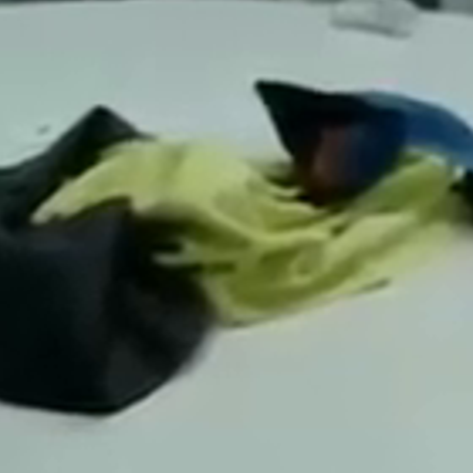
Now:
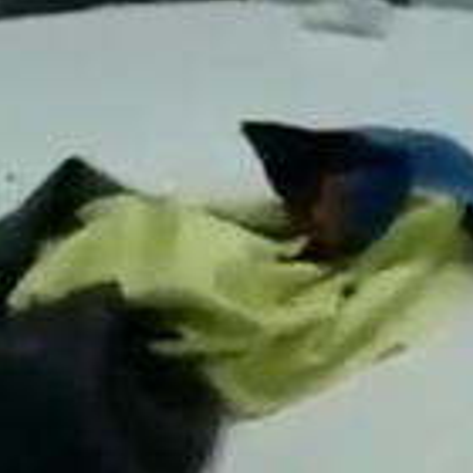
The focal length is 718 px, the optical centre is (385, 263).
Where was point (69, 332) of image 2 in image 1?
[82, 240]
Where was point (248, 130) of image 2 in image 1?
[261, 88]
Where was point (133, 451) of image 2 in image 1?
[130, 338]
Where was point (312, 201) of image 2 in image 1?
[312, 149]
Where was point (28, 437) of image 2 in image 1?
[37, 315]
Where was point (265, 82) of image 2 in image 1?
[288, 67]
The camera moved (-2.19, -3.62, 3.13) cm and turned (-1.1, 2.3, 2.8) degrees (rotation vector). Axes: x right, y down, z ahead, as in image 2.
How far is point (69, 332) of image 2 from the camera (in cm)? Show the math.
In image 1: (82, 240)
Lens distortion: too large to triangulate
Estimated depth ≈ 23.9 cm
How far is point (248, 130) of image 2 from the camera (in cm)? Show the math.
In image 1: (261, 88)
Lens distortion: too large to triangulate
Estimated depth ≈ 37.5 cm
